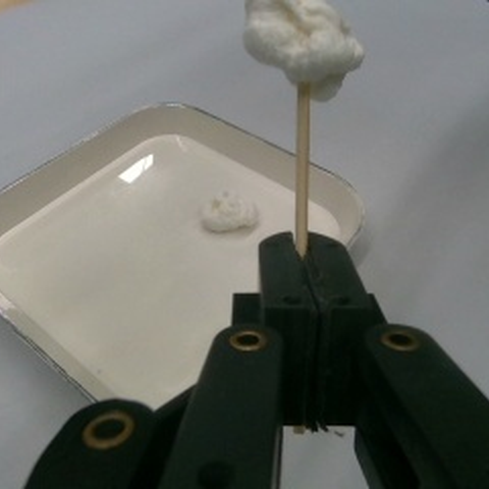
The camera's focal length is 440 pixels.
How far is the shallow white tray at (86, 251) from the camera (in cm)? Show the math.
Real span ≈ 14.9 cm
Edge pixels: (33, 348), (240, 131)
Span in pixels = √((240 - 33)² + (348 - 131)²) = 300 px
Depth = focal length · real span / span in pixels = 440 · 14.9 / 300 = 21.9 cm
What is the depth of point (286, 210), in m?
0.229
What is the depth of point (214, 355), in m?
0.070
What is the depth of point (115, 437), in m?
0.057
